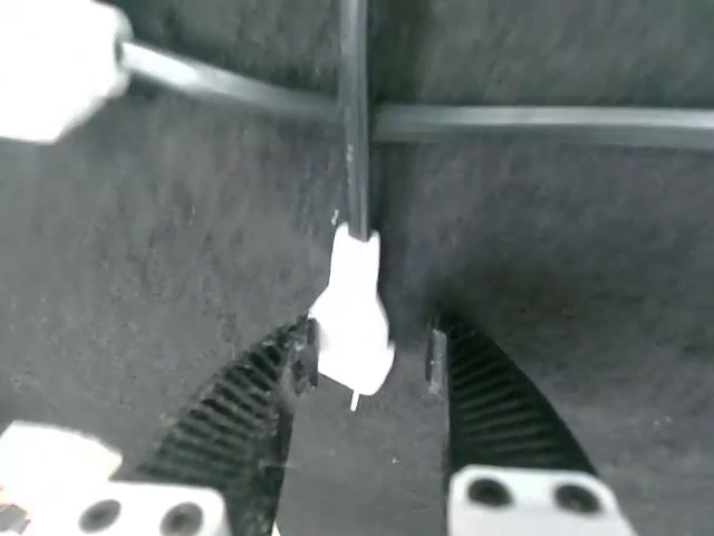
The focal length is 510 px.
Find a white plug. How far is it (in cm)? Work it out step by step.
Position in the image: (356, 292)
Endpoints: (314, 321), (385, 311)
Span in pixels = sqrt((385 - 314)**2 + (321 - 311)**2) = 72 px
Actual span ~ 1.7 cm
Distance = focal length * actual span / span in pixels = 510 * 1.7 / 72 = 12.0 cm
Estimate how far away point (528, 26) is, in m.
0.076
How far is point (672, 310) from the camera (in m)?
0.102
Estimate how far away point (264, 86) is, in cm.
9.1
